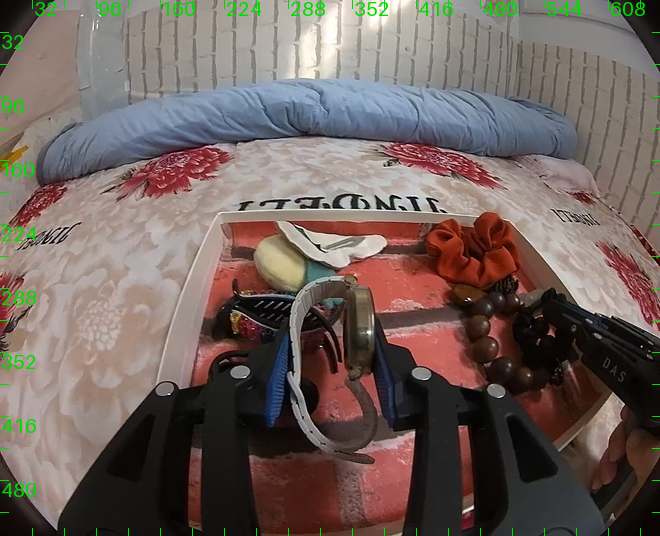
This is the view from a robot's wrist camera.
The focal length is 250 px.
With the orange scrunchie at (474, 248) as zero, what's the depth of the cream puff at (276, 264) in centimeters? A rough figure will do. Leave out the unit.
-5

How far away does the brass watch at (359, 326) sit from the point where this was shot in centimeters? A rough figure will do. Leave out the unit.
10

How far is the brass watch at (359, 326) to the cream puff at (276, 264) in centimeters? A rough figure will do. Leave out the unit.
8

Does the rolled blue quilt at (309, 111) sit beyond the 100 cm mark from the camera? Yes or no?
no

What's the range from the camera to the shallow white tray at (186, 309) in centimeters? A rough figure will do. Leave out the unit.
14

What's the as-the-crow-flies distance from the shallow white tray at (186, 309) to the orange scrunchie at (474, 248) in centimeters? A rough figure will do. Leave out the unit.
24

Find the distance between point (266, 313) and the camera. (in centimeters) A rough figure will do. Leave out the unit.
15

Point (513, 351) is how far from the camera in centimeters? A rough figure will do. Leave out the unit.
16

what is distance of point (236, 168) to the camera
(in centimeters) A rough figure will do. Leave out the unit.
40

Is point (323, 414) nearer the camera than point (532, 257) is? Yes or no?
yes

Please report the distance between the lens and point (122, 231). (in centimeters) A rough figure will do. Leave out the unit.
25

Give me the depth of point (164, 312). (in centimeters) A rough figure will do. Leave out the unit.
17

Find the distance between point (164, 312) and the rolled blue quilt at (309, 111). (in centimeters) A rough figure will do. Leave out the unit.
53

